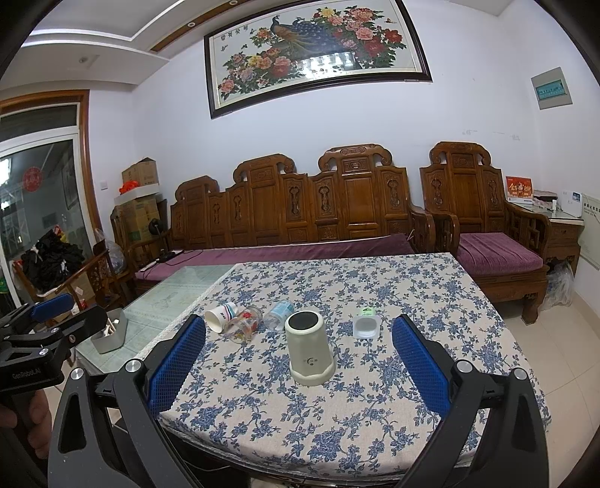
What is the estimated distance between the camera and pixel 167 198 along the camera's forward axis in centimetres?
212.3

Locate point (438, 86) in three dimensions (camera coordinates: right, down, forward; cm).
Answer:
(103.4, -123.5, 113.8)

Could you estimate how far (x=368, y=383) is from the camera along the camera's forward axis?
378 mm

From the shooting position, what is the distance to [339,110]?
56.61 inches

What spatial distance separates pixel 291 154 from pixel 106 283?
1687mm

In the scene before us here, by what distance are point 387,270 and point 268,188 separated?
121.9 cm

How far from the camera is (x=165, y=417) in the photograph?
0.333 meters

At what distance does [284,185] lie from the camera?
5.561 feet

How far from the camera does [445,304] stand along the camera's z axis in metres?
0.545

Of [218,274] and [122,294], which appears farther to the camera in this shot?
[122,294]

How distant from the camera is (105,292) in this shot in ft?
3.880

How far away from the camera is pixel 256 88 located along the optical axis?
1.507 m

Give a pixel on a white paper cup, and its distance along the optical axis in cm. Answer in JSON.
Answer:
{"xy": [219, 317], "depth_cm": 59.5}

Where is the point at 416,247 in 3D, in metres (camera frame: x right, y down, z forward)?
(0.665, -0.032, 1.192)

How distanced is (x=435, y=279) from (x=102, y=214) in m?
2.764

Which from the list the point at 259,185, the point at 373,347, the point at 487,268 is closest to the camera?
the point at 373,347

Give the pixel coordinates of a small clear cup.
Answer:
(365,326)

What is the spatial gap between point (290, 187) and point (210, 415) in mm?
1565

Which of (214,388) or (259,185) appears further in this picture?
(259,185)

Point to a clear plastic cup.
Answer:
(278, 315)
